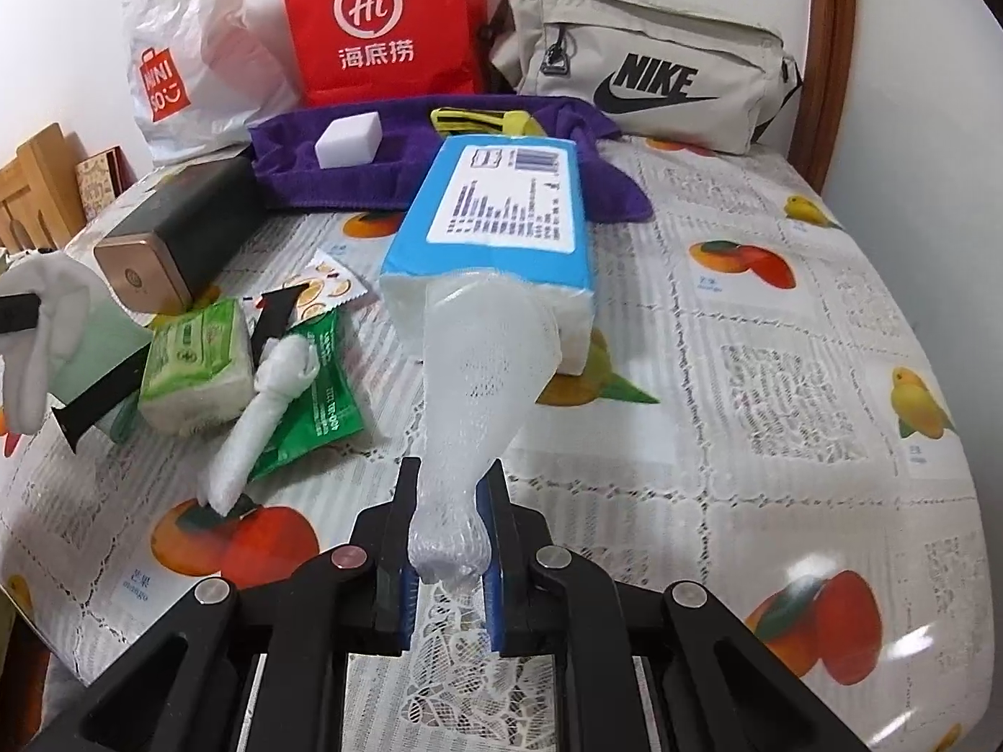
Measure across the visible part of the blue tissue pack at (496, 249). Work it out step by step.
True span ≈ 8.5 cm
Opposite edges: (394, 238), (588, 259)
Apparent span = sqrt((588 - 394)^2 + (259 - 238)^2) = 195 px
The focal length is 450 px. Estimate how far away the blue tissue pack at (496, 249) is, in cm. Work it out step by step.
Distance from the camera = focal length * true span / apparent span = 450 * 8.5 / 195 = 19.6 cm
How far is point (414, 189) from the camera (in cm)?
30.8
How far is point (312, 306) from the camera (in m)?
0.243
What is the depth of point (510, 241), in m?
0.183
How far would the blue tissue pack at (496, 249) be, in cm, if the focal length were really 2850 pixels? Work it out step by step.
Distance from the camera = focal length * true span / apparent span = 2850 * 8.5 / 195 = 124.2 cm
